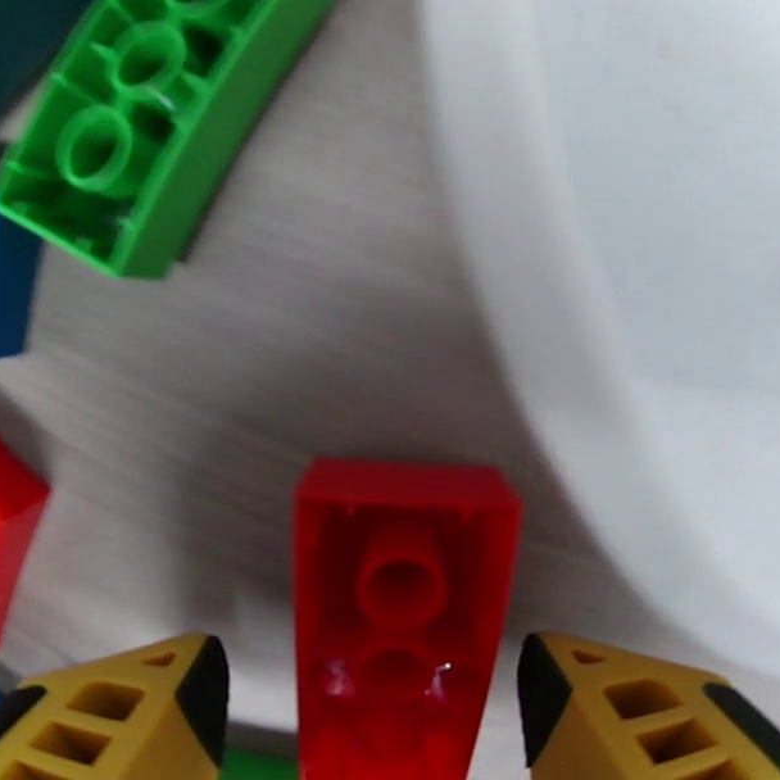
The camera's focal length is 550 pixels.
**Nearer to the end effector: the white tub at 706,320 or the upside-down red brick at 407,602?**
Closer one's the upside-down red brick.

